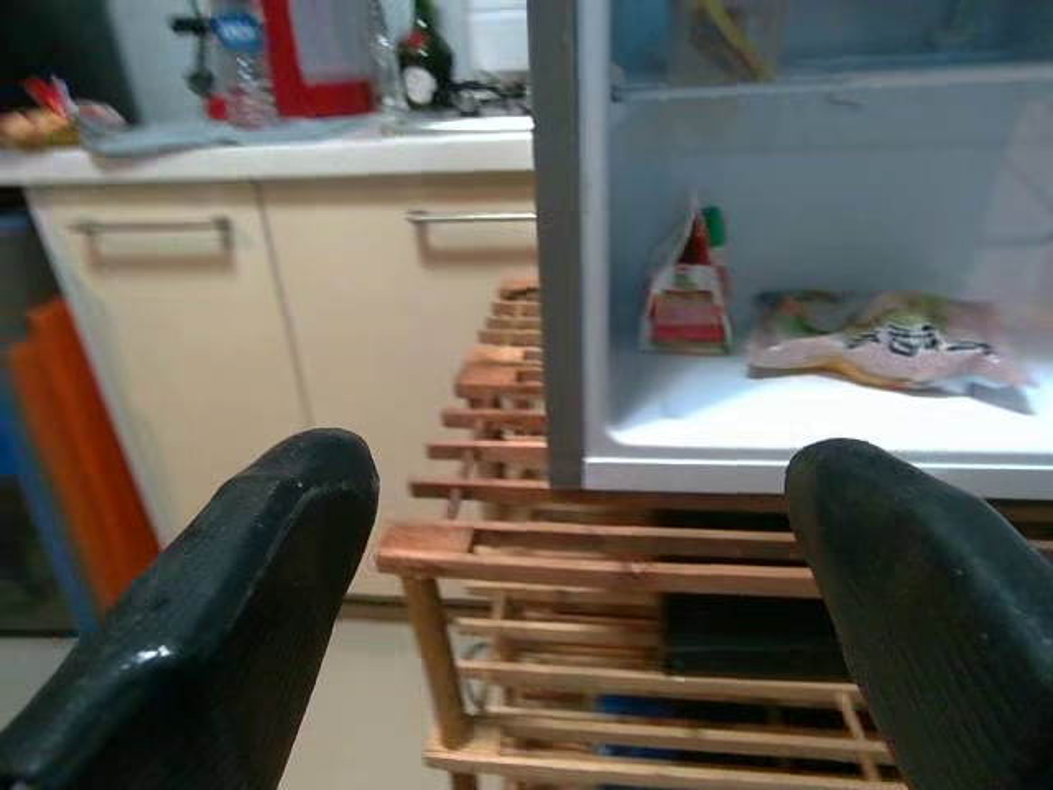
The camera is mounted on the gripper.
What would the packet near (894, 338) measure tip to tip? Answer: Around 16.2 centimetres
